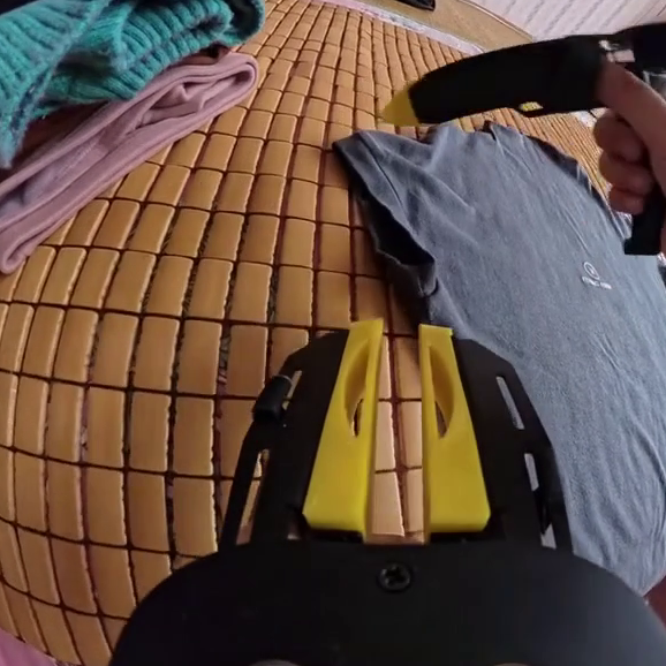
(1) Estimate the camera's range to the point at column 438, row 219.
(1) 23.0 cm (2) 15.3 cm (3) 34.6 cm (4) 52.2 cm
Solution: 1
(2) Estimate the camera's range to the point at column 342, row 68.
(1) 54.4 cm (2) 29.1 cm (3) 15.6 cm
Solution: 2
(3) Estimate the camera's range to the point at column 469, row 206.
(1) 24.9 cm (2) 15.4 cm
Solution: 1
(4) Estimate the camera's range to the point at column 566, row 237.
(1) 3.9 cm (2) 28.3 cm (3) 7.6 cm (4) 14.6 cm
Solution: 2
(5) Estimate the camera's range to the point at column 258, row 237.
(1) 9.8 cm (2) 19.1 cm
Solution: 2
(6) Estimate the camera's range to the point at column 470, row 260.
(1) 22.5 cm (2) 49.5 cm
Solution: 1
